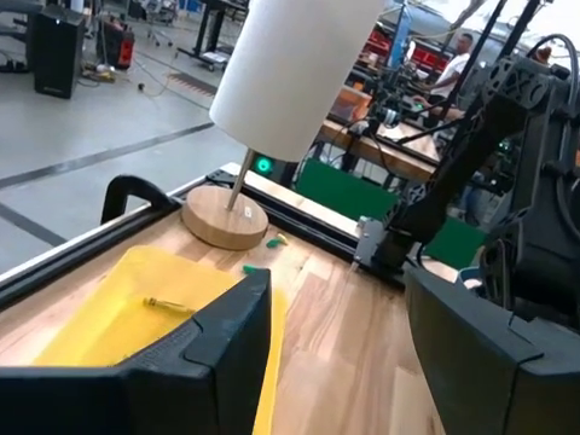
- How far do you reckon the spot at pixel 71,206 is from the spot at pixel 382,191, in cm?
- Approximately 154.8cm
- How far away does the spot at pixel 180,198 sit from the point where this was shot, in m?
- Approximately 0.666m
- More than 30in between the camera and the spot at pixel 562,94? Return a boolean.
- False
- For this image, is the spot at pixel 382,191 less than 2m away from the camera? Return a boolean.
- True
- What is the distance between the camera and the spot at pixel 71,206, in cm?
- Approximately 202.6cm
